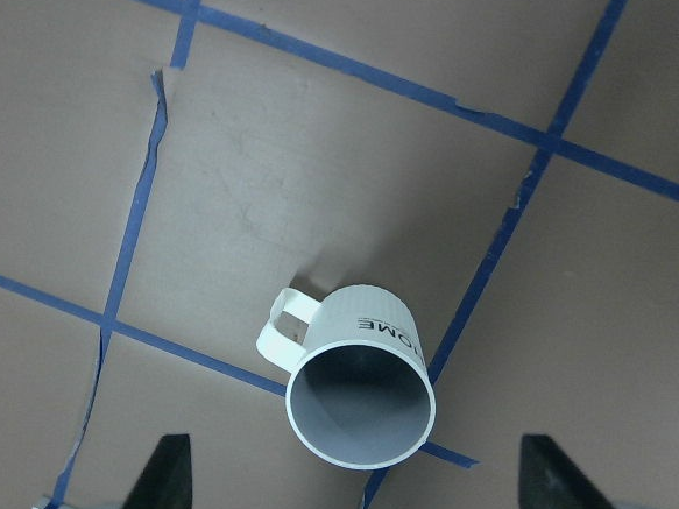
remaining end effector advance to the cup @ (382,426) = 6.2 in
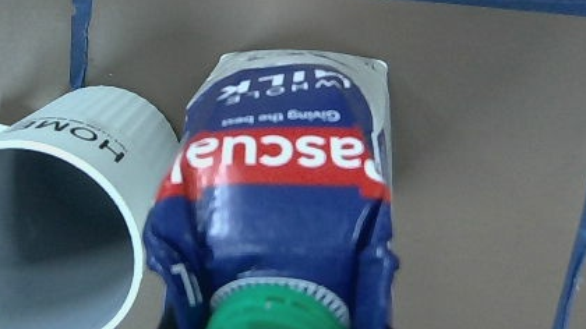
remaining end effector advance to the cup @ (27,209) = 5.7 in
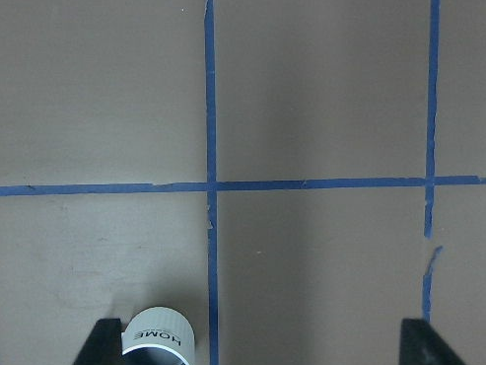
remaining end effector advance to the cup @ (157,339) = 10.1 in
